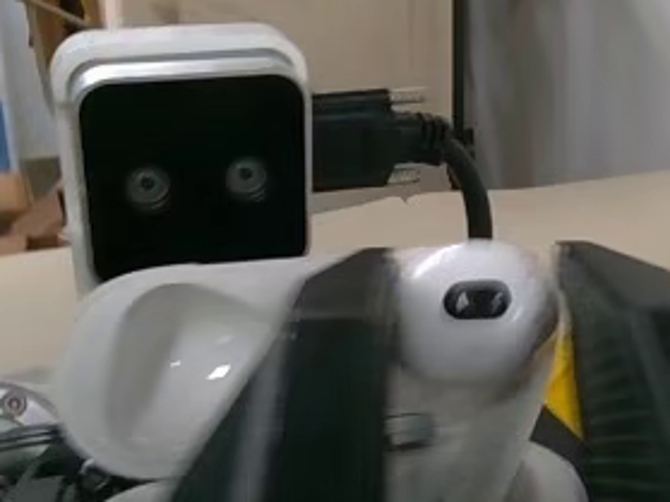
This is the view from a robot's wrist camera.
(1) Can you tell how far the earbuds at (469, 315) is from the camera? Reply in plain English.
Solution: It's roughly 0.087 meters from the lens.
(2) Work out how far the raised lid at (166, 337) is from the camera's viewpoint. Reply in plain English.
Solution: Maybe 0.107 meters.
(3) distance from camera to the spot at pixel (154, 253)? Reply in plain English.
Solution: Its depth is about 0.180 meters.
